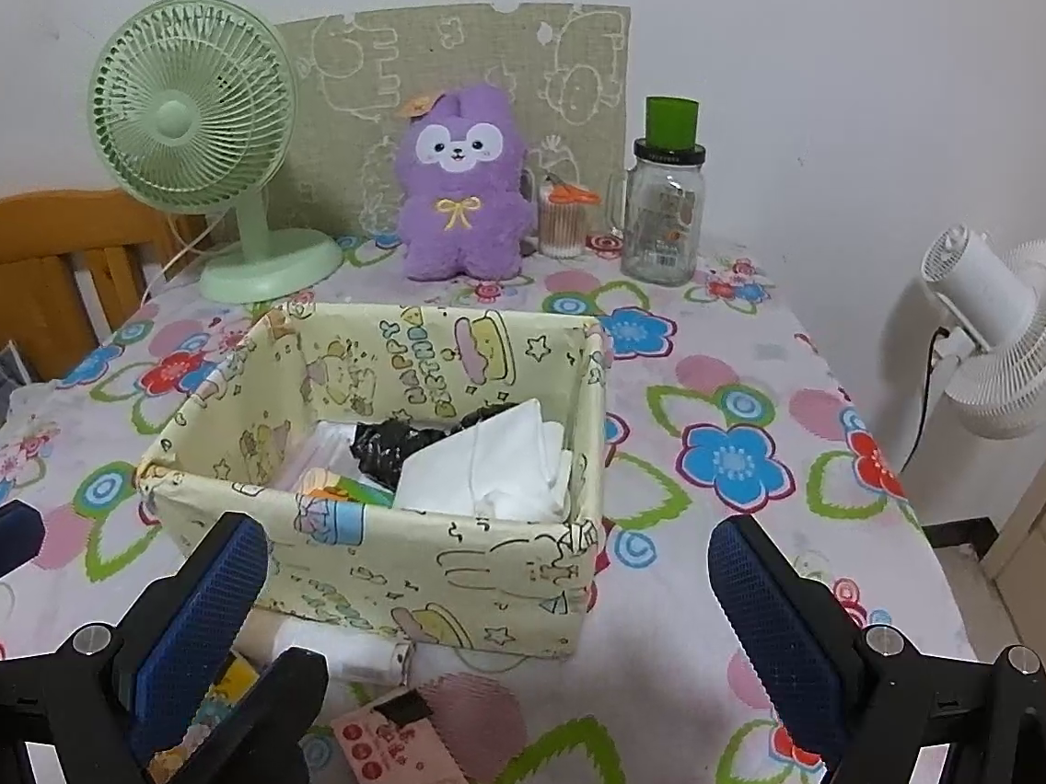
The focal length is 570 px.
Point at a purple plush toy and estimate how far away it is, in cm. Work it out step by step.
Position in the image: (468, 214)
Opposite edges: (401, 185), (519, 180)
Size in pixels = sqrt((519 - 401)**2 + (185 - 180)**2) = 118 px
Actual size ~ 12.1 cm
Depth = focal length * actual size / size in pixels = 570 * 12.1 / 118 = 58.4 cm
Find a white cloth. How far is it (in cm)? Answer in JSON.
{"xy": [503, 468], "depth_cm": 22.7}
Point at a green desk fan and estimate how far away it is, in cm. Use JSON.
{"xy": [191, 102], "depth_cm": 40.1}
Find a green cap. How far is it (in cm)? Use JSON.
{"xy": [667, 115], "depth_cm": 47.1}
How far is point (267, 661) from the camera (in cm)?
22.5
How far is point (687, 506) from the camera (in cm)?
31.0
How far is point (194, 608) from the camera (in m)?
0.076
